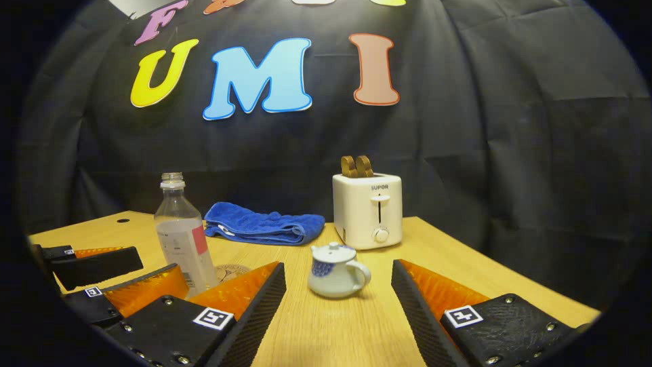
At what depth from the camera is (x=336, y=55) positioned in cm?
60.9

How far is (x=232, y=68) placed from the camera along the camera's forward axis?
575mm

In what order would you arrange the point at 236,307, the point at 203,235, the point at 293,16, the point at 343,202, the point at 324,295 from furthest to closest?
the point at 293,16, the point at 343,202, the point at 324,295, the point at 203,235, the point at 236,307

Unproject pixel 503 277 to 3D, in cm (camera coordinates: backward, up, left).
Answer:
(-23.1, -18.2, -28.7)

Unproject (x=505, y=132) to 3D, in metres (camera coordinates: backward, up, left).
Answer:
(-0.439, 0.156, -0.509)

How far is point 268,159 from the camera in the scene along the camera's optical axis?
2.062ft

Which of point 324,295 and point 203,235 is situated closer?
point 203,235

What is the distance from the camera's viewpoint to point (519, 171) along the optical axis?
0.404 metres

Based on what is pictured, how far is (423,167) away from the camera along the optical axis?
66.7 cm

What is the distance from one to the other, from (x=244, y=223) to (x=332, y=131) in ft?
1.320

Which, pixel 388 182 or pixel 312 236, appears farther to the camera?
pixel 312 236

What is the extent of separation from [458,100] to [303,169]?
583 mm

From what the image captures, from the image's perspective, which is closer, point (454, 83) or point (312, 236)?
point (312, 236)

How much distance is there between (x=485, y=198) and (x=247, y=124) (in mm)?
768

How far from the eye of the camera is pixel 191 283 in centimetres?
19.4

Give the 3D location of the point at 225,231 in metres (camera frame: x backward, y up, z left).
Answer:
(-0.512, -0.146, 0.265)

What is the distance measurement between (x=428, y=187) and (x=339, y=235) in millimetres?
365

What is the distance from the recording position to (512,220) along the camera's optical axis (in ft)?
1.373

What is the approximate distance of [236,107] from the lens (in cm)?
59.2

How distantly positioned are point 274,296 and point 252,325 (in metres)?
0.040

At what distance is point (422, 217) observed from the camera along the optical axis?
0.676 metres

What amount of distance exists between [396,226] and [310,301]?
252 mm

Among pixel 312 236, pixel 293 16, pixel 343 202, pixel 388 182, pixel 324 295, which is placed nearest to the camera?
pixel 324 295
